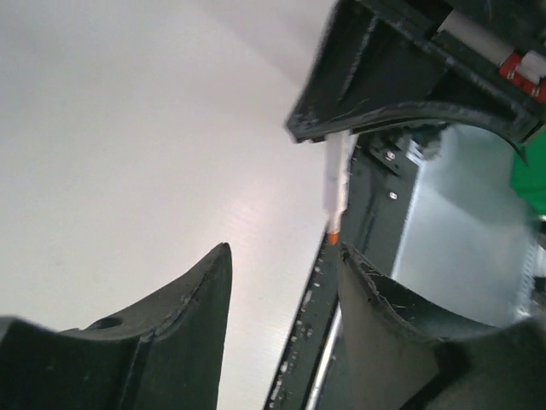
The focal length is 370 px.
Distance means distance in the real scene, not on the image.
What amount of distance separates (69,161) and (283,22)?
0.28 meters

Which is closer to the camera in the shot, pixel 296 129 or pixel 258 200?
pixel 296 129

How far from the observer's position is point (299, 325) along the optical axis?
400 mm

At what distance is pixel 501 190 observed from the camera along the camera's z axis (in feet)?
2.13

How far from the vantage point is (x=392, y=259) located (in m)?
0.48

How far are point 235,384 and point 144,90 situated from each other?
290 mm

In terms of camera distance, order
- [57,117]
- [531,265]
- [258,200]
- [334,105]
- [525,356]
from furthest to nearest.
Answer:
[531,265], [258,200], [57,117], [334,105], [525,356]

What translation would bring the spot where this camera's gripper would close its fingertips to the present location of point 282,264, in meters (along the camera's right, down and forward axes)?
(0.006, 0.046, 0.248)

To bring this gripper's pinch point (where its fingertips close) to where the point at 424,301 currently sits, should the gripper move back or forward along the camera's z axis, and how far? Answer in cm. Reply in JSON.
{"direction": "back", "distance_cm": 6.2}

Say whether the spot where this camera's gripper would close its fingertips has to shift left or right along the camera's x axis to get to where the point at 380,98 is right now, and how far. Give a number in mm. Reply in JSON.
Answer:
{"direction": "right", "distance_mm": 45}

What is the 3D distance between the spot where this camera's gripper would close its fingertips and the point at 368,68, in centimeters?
9.3

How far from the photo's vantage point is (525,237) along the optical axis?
0.69 m

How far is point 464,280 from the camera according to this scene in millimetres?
566

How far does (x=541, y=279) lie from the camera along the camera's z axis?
2.237 ft

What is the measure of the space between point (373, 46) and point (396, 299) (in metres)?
0.12

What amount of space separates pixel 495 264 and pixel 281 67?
50.1cm

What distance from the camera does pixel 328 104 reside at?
0.614 feet

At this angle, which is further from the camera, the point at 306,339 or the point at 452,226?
the point at 452,226

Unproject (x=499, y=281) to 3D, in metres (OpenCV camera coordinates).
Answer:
(0.397, 0.134, 0.621)

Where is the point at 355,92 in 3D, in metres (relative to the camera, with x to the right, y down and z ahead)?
(0.040, -0.054, 0.175)

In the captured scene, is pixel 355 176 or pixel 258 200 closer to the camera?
pixel 258 200

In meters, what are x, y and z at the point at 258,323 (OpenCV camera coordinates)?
(-0.014, 0.121, 0.377)

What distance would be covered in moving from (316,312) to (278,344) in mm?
58

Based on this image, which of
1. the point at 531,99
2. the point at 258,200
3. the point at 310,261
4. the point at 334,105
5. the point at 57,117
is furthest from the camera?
the point at 310,261

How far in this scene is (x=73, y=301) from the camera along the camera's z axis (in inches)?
11.58

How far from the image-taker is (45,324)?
0.930 feet

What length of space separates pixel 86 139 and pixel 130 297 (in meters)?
0.14
